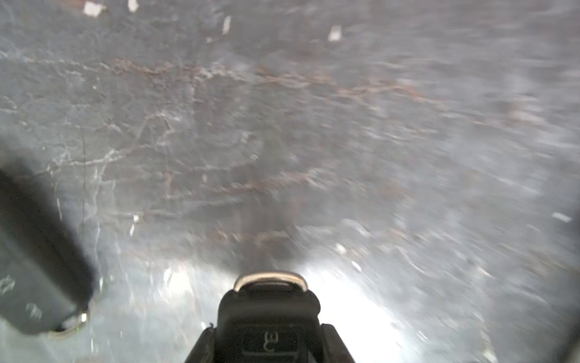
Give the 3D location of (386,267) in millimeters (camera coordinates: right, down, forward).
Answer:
(42, 36, 121)

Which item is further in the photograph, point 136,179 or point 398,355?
point 398,355

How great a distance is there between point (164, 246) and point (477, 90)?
13.8 cm

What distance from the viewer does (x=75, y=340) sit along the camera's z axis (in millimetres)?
116

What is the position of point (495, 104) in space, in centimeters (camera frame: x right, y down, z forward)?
(7.9, -2.7, 11.2)

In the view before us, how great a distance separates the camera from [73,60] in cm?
9.5

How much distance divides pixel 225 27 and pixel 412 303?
0.133 m

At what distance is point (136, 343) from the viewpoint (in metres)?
0.118

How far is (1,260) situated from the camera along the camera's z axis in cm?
8.9

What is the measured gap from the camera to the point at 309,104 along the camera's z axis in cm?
10.6

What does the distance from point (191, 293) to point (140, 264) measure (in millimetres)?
25

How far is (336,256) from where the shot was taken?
0.387ft

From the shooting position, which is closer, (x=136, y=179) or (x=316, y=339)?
(x=316, y=339)

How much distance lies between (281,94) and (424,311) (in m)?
0.111

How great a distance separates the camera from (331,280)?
0.120 m

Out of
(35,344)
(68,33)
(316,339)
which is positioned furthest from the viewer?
(35,344)

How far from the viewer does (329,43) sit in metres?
0.102

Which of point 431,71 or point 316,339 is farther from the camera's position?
point 431,71

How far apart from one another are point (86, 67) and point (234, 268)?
9.3 cm

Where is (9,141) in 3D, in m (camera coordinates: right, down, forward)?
(-0.110, -0.015, 0.098)

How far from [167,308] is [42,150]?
8.0cm

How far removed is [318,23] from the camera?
0.331 feet

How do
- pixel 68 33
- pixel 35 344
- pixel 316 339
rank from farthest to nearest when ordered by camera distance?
pixel 35 344 > pixel 68 33 > pixel 316 339
